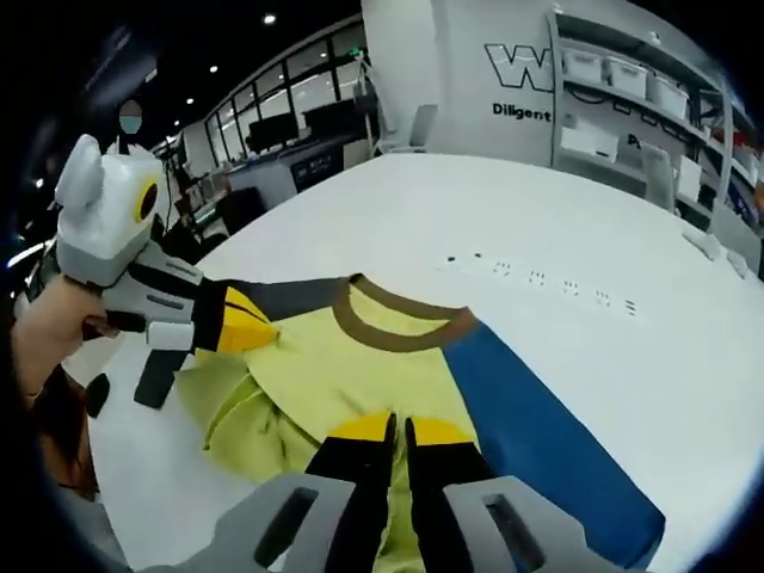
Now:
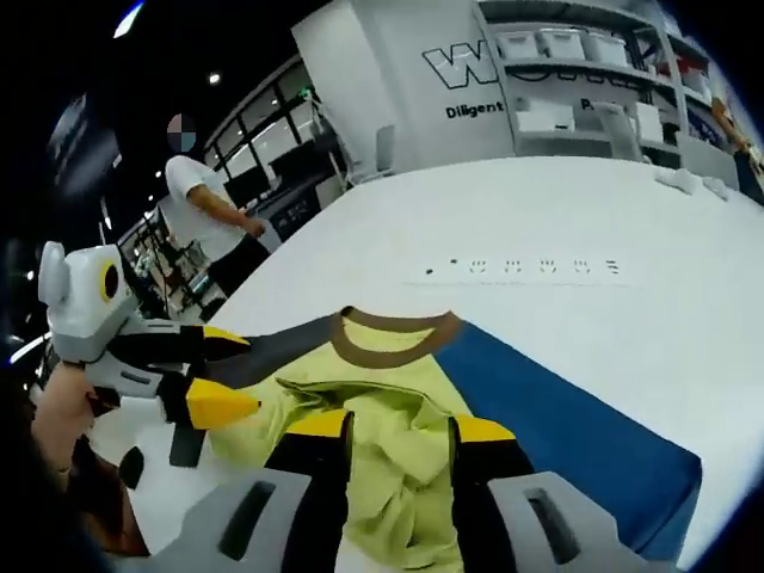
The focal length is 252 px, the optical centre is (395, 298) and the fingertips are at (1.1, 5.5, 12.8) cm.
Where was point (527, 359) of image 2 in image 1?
[534, 378]
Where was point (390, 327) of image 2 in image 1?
[401, 308]
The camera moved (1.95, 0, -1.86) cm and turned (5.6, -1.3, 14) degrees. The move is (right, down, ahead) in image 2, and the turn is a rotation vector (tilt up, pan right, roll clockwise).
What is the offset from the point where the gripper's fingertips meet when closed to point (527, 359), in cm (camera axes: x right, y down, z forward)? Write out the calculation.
Match in image 1: (534, 378)
Lens distortion: too large to triangulate
Depth ≈ 17.8 cm
Right of the camera ≈ 10.5 cm
Down from the camera ≈ 4.9 cm
From the fingertips = (right, down, depth) − fingertips = (10.5, 4.9, 17.8) − (1.1, 5.5, 12.8) = (9.4, -0.6, 5.0) cm
If I closed now, would that point be between the fingertips? no
